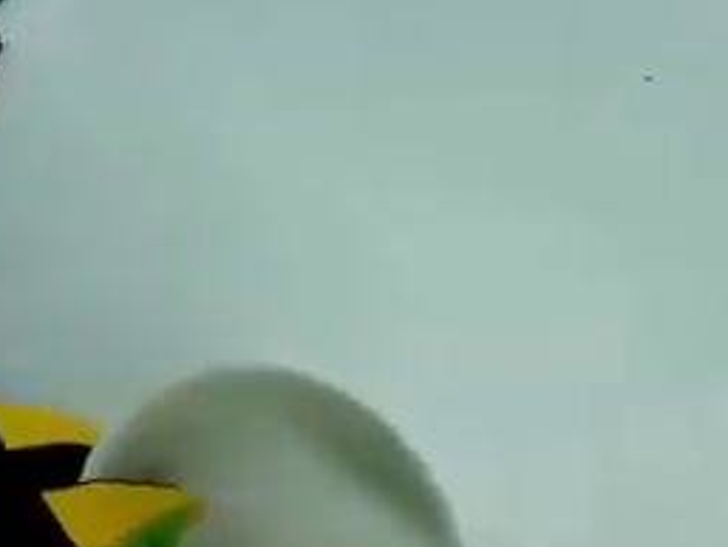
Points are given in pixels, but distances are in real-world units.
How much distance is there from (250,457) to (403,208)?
0.339ft

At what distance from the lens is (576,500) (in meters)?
0.15

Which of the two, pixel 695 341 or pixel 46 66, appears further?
pixel 46 66

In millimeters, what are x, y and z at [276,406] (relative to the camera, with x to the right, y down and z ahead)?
(-21, 31, 137)

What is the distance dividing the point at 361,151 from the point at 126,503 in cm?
14.7

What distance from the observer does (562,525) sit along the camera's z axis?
15.3 cm

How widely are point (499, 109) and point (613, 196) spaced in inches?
2.14

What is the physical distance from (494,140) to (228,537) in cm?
15.5

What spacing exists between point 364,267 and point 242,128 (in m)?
0.09

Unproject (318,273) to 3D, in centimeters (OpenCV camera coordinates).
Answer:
(-1.6, 0.0, 20.7)

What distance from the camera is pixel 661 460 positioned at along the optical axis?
0.15 metres

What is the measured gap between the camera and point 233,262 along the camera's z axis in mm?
220

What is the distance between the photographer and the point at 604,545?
0.482 feet

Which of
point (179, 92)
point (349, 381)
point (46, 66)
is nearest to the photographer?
point (349, 381)

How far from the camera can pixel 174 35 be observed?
0.948 ft

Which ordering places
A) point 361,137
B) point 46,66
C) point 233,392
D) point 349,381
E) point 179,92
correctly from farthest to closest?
1. point 46,66
2. point 179,92
3. point 361,137
4. point 349,381
5. point 233,392

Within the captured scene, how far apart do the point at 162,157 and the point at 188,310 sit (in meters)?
0.08

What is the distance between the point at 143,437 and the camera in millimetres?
138

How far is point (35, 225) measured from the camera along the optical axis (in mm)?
269

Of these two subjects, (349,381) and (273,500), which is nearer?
(273,500)

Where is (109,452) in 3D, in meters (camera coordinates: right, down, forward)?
(-0.066, 0.043, 0.137)

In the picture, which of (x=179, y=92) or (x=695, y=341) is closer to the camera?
(x=695, y=341)

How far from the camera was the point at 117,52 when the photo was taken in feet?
0.99
